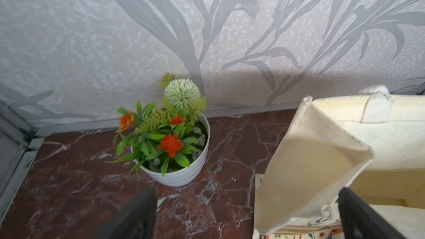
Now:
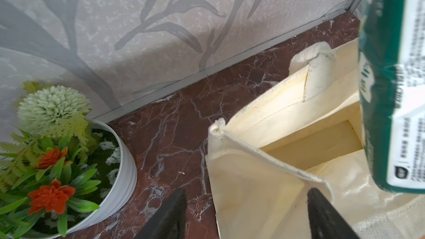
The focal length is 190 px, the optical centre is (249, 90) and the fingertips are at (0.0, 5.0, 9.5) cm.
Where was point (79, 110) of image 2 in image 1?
[196, 98]
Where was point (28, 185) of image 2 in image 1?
[164, 130]
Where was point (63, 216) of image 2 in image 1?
[167, 162]
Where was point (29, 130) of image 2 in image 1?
[169, 100]
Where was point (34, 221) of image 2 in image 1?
[159, 154]
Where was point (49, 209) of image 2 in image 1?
[168, 150]
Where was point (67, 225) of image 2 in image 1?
[167, 169]
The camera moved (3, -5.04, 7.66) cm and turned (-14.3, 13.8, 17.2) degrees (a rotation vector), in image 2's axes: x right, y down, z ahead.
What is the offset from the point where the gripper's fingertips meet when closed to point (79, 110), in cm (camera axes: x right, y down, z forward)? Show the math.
Match in image 1: (196, 98)
Lens distortion: small
Without the rotation = (196, 98) rotated by (14.3, -13.8, -17.2) degrees = (140, 74)
Shift in x = 140 - 79 = 61 px
Pixels from centre = 140 - 249 = -109 px
Depth = (focal length · move right - pixels from centre · move ahead) / shift = (190 · 3 - (-109) · 7.66) / 61 = (570 - (-834.94)) / 61 = 1404.94 / 61 = 23.0 cm
Right of the camera ≈ -20.7 cm
Down from the camera ≈ 2.2 cm
From the fingertips = (right, down, depth) - fingertips = (-20.7, 2.2, 23.0) - (0.0, 5.0, 9.5) = (-20.7, -2.8, 13.5) cm
If I closed now, would that point be between the fingertips? no
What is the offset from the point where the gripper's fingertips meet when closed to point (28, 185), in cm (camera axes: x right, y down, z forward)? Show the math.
Match in image 1: (164, 130)
Lens distortion: small
Without the rotation = (164, 130) rotated by (14.3, -13.8, -17.2) degrees = (118, 118)
Shift in x = 118 - 28 = 90 px
Pixels from centre = 118 - 249 = -131 px
Depth = (focal length · move right - pixels from centre · move ahead) / shift = (190 · 3 - (-131) · 7.66) / 90 = (570 - (-1003.46)) / 90 = 1573.46 / 90 = 17.5 cm
Right of the camera ≈ -20.4 cm
Down from the camera ≈ 8.2 cm
From the fingertips = (right, down, depth) - fingertips = (-20.4, 8.2, 17.5) - (0.0, 5.0, 9.5) = (-20.4, 3.2, 8.0) cm
If I closed now, would that point be between the fingertips? no
